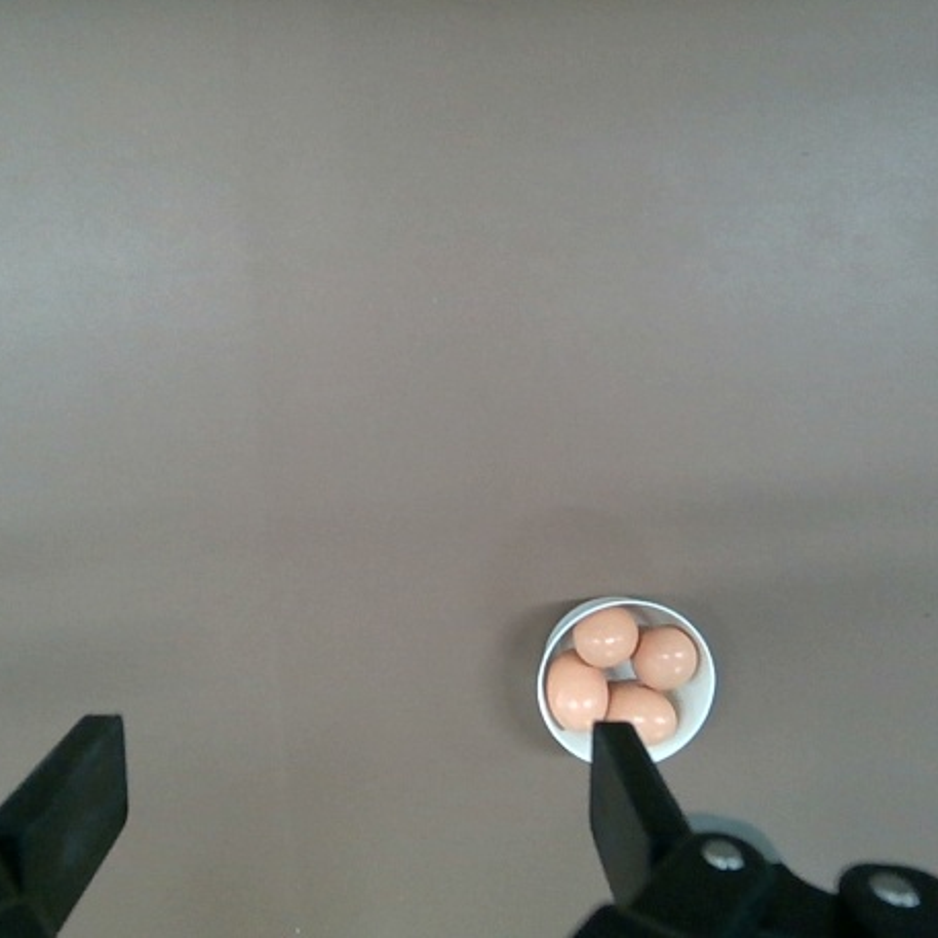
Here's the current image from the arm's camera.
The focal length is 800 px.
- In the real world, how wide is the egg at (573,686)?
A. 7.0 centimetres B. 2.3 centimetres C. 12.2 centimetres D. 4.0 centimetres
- D
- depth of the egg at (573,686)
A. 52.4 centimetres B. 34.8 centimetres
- A
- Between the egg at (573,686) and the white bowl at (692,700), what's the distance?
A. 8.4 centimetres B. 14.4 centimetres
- A
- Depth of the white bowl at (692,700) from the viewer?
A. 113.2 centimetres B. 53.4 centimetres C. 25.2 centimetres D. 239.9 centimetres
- B
